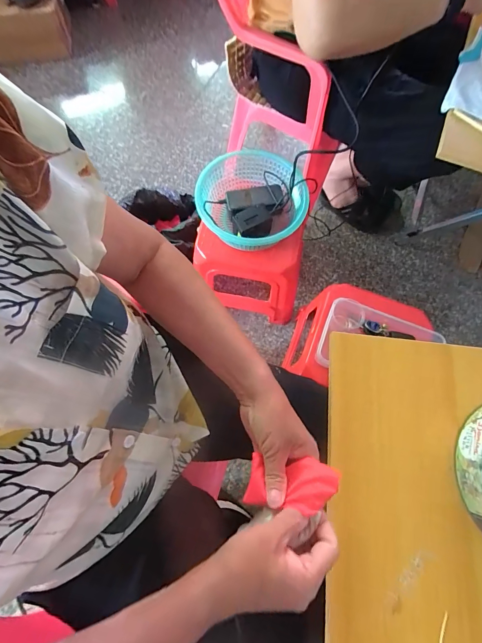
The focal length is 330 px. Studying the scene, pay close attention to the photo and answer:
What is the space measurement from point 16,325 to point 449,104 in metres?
0.813

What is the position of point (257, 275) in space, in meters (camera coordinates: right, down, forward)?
(0.041, -0.111, 0.780)

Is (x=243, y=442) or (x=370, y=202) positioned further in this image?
(x=370, y=202)

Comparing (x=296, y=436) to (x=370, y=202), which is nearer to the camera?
(x=296, y=436)

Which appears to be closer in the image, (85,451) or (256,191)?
(85,451)

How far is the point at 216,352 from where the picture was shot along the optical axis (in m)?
0.374

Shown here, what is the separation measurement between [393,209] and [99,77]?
4.420 ft

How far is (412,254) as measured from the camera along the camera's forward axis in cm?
108.8

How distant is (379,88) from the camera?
0.673 m

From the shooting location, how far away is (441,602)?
1.187ft

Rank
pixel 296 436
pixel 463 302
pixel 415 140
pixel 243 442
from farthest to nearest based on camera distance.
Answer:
pixel 463 302 > pixel 415 140 > pixel 243 442 > pixel 296 436

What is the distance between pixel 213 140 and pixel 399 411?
1202 mm

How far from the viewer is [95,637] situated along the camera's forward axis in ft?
0.913

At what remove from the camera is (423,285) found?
1062 millimetres

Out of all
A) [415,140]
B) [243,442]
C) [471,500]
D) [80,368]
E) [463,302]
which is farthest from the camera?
[463,302]

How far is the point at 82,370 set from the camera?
0.846 feet

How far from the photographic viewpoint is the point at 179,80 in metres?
1.373

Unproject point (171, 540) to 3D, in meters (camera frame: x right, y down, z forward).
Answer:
(-0.106, 0.334, 0.512)

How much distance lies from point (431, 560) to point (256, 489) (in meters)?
0.228

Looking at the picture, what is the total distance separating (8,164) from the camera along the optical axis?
197 millimetres

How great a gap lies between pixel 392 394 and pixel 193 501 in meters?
0.364

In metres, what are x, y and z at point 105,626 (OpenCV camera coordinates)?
(-0.114, 0.256, 0.284)

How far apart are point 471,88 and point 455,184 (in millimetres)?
685
